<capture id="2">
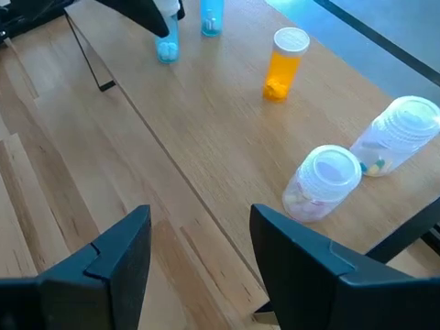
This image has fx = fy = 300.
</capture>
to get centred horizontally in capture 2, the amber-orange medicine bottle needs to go left.
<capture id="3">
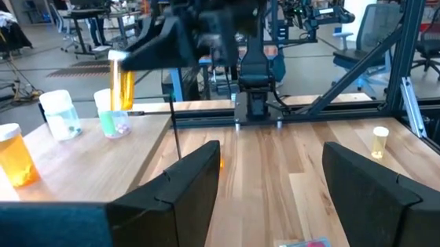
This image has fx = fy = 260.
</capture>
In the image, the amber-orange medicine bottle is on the left.
